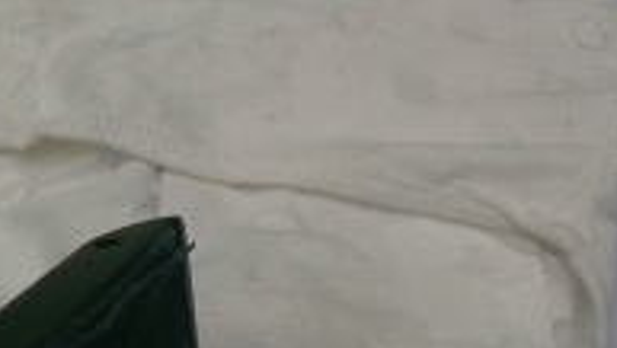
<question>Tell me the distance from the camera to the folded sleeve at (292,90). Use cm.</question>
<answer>20.9</answer>
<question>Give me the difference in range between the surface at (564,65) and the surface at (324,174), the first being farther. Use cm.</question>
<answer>4.9</answer>
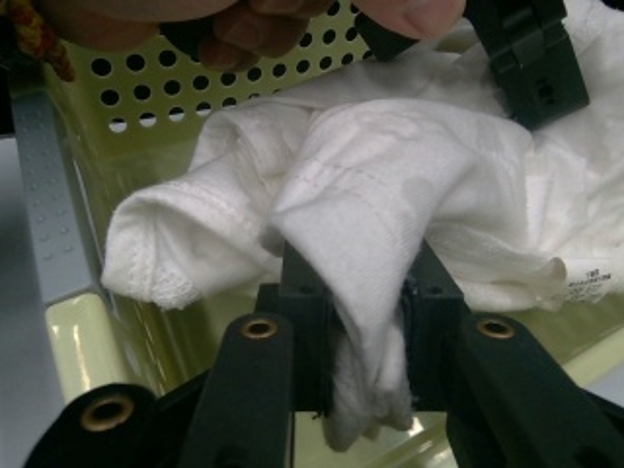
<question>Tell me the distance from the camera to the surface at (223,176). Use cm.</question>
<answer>11.2</answer>
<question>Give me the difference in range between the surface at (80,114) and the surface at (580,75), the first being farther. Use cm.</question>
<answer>7.1</answer>
